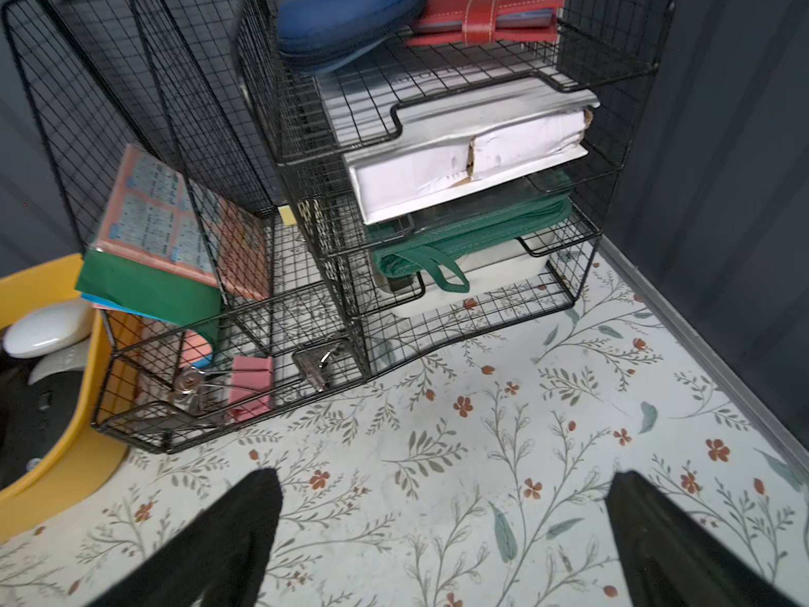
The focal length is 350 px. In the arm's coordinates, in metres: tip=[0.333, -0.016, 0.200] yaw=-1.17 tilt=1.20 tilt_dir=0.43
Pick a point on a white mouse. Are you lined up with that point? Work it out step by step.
White mouse: at (53, 327)
Spot straight below the gripper: (471, 574)
Offset right in the picture ≈ -0.378 m
Offset up in the picture ≈ 0.164 m
Picture right, in the arm's axes = (cos(yaw), sin(yaw)) = (cos(-1.17), sin(-1.17)) = (0.390, -0.921)
Picture up, in the arm's axes = (-sin(yaw), cos(yaw)) = (0.921, 0.390)
Move = offset right × picture right + offset up × picture up = -0.378 × (0.390, -0.921) + 0.164 × (0.921, 0.390) = (0.004, 0.412) m
Target = tip + move = (0.333, -0.016) + (0.004, 0.412) = (0.337, 0.396) m
Length of the move = √(0.004² + 0.412²) = 0.412 m
Lined up (within 0.02 m)? 0.412 ≥ 0.02, so no
